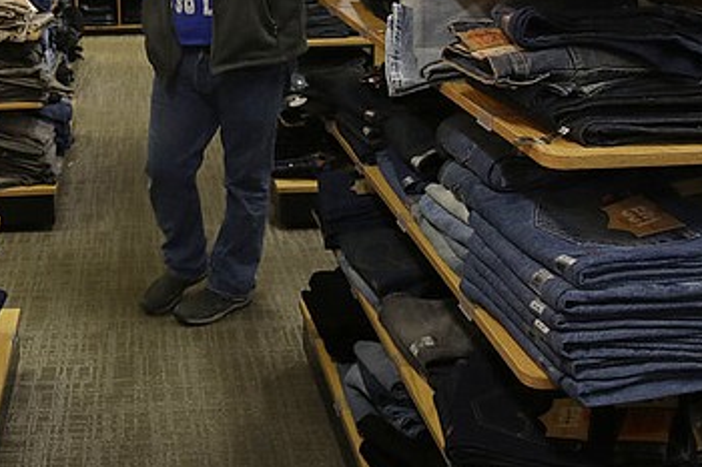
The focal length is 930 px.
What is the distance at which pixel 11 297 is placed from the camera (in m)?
3.51

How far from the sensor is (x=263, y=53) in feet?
9.53

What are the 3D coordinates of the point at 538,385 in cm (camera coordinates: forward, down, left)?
(147, 23, -28)

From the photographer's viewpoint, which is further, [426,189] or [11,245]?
[11,245]

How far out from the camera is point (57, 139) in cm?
448

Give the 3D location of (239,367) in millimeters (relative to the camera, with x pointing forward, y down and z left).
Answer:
(3158, 447, 379)

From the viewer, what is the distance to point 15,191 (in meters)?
4.04

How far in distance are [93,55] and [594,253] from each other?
23.1ft

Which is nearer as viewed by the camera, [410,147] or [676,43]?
[676,43]

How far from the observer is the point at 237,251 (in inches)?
132

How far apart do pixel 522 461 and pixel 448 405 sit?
7.1 inches

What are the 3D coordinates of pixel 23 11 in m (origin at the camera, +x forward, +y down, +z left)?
(3.82, -0.96, 1.41)

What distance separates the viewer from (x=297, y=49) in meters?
3.02

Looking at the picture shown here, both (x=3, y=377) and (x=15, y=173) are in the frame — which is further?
(x=15, y=173)

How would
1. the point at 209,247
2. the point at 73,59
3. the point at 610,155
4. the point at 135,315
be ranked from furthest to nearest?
the point at 73,59
the point at 209,247
the point at 135,315
the point at 610,155

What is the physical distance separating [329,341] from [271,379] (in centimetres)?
39

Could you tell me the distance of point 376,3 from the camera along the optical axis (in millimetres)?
2598

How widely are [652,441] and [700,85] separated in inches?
23.0

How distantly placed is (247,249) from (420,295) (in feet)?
3.98

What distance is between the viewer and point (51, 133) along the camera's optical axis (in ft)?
13.5

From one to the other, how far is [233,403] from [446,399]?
52.3 inches

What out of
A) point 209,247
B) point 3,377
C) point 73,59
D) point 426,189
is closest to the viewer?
point 426,189

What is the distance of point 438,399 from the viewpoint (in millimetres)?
1804
